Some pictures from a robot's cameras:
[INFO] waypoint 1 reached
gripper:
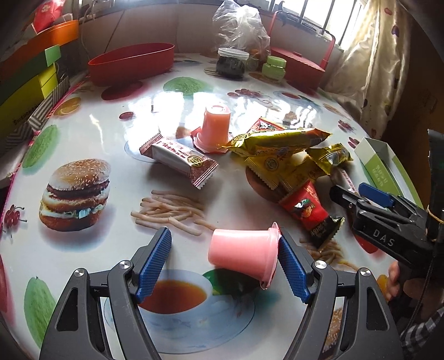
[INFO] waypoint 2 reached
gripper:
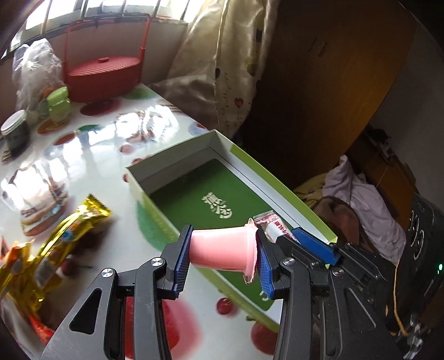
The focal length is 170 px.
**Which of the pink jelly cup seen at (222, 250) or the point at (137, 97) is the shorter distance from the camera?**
In the depth comparison of the pink jelly cup seen at (222, 250) and the point at (137, 97), the closer one is the pink jelly cup seen at (222, 250).

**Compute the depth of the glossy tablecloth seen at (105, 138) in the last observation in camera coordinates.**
The range from the camera to the glossy tablecloth seen at (105, 138) in the last observation is 22.2 cm.

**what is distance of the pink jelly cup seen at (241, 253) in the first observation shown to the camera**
The pink jelly cup seen at (241, 253) in the first observation shown appears at a camera distance of 9.8 cm.

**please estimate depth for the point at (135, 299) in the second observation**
The z-distance from the camera to the point at (135, 299) in the second observation is 5.0 cm.

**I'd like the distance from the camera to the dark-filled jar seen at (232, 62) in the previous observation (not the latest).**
Relative to the camera, the dark-filled jar seen at (232, 62) in the previous observation (not the latest) sits at a depth of 29.7 cm.

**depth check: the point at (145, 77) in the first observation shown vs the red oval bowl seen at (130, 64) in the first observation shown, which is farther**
Between the point at (145, 77) in the first observation shown and the red oval bowl seen at (130, 64) in the first observation shown, the more distant from the lens is the point at (145, 77) in the first observation shown.

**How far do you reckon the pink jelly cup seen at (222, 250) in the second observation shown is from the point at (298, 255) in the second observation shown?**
Measured in 3D, the distance from the pink jelly cup seen at (222, 250) in the second observation shown to the point at (298, 255) in the second observation shown is 7.4 cm.

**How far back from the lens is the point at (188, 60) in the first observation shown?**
From the lens, the point at (188, 60) in the first observation shown is about 36.9 cm away.

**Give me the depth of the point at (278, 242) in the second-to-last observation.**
The range from the camera to the point at (278, 242) in the second-to-last observation is 10.2 cm.

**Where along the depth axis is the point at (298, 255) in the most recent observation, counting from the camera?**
The camera depth at the point at (298, 255) in the most recent observation is 12.8 cm.

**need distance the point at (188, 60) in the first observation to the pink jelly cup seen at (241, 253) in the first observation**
Taking depth into account, the point at (188, 60) in the first observation and the pink jelly cup seen at (241, 253) in the first observation are 48.1 cm apart.

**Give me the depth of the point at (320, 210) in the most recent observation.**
Measured from the camera, the point at (320, 210) in the most recent observation is 62.7 cm away.

